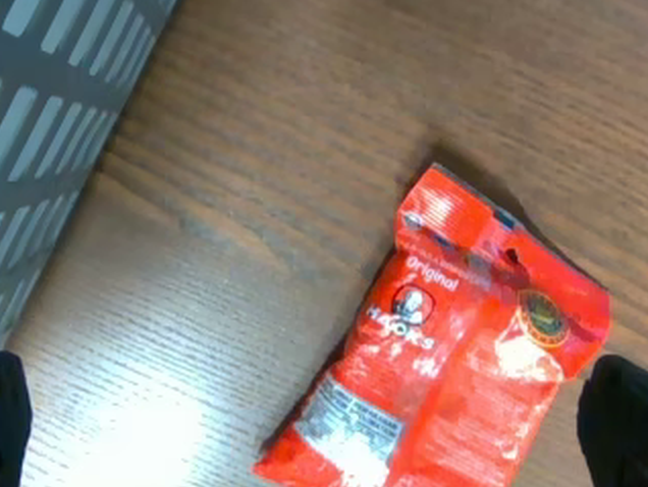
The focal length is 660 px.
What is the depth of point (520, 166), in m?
0.326
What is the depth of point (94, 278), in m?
0.325
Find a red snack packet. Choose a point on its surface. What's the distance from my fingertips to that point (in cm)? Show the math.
Where the fingertips would meet: pixel (293, 392), depth ≈ 9.5 cm
Red snack packet: pixel (402, 451), depth ≈ 28.7 cm
Ahead = object depth - fingertip depth = 28.7 - 9.5 = 19.2 cm
Right of the fingertips ≈ 4.5 cm
Down from the fingertips ≈ 9.4 cm
Total distance = √(ahead² + right² + down²) = √(19.2² + 4.5² + 9.4²) = 21.8 cm
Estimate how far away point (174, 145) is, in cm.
32.7
